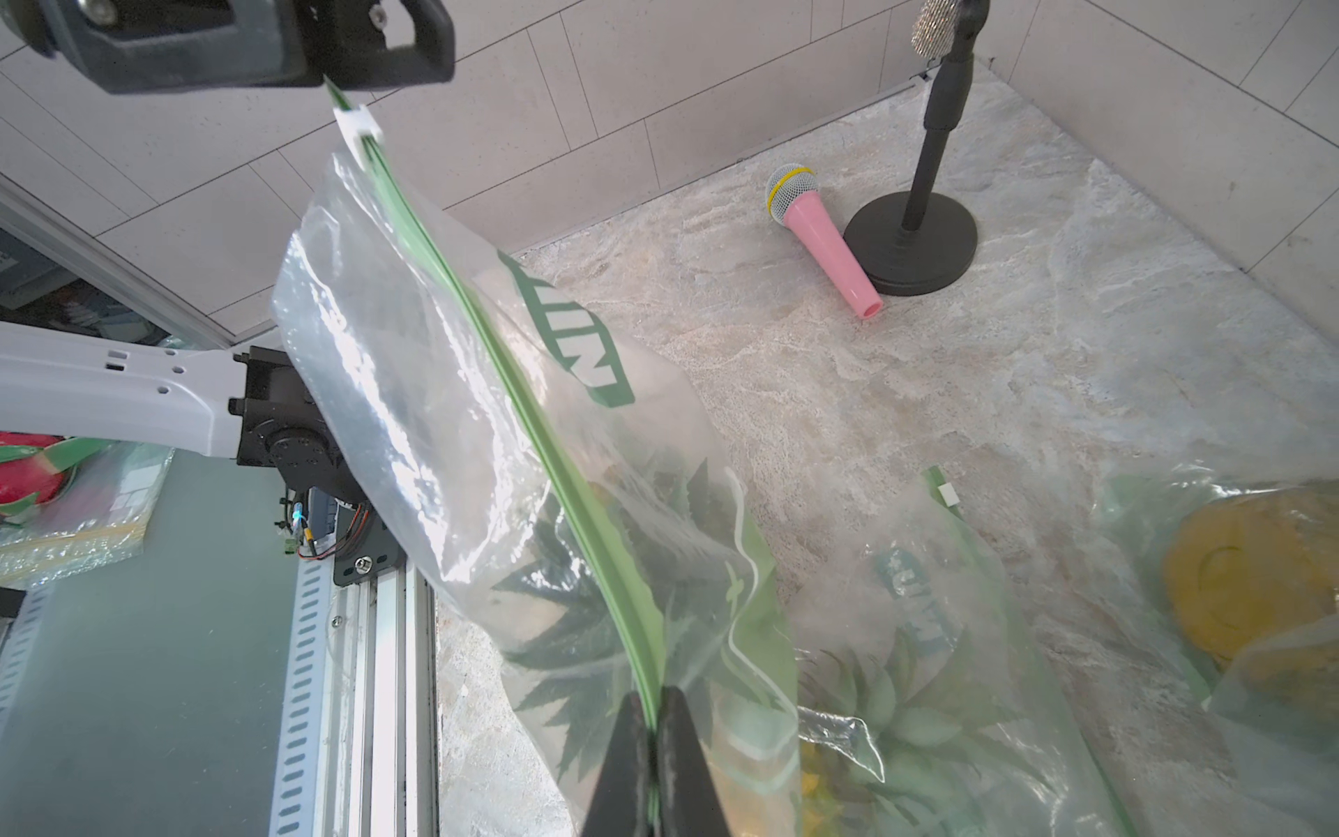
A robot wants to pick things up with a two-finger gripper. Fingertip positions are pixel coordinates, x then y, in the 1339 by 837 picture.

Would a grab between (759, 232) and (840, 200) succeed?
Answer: Yes

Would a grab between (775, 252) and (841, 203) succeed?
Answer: Yes

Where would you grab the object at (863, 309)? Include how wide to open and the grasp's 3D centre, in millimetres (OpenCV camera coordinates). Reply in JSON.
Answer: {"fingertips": [[783, 258], [844, 226]], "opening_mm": 68, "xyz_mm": [167, -190, 475]}

